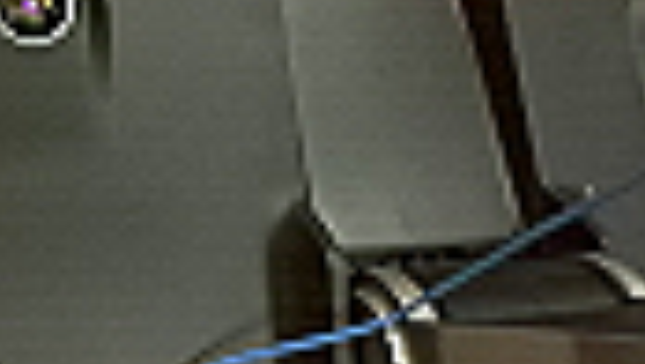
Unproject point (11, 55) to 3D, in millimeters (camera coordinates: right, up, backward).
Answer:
(-197, 80, -409)

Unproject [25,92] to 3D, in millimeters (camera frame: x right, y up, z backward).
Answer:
(-188, 57, -410)

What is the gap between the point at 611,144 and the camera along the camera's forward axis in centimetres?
58.1

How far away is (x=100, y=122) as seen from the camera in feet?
1.390

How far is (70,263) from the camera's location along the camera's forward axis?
39.9 cm

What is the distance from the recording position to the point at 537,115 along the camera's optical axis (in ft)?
1.830

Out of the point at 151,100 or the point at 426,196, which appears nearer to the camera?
the point at 151,100

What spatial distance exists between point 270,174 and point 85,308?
0.148 m

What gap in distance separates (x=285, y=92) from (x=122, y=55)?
0.115 metres

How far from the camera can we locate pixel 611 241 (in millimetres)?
554

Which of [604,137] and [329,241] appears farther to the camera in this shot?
[604,137]

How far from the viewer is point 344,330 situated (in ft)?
1.220

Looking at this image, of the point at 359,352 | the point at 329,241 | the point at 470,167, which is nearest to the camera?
the point at 359,352

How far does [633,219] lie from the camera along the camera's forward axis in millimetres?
570

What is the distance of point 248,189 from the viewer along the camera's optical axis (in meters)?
0.446

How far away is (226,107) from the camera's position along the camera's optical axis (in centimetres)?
45.6

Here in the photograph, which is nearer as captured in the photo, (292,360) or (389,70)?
(292,360)

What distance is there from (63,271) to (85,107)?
0.347ft

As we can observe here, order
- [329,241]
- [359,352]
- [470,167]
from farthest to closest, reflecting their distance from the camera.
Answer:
[470,167], [329,241], [359,352]

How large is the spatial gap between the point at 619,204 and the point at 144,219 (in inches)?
14.89

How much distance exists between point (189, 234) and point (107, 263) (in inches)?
2.14

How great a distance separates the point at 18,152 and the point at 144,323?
0.132 metres

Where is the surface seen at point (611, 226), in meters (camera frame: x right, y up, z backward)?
(0.227, -0.036, -0.559)
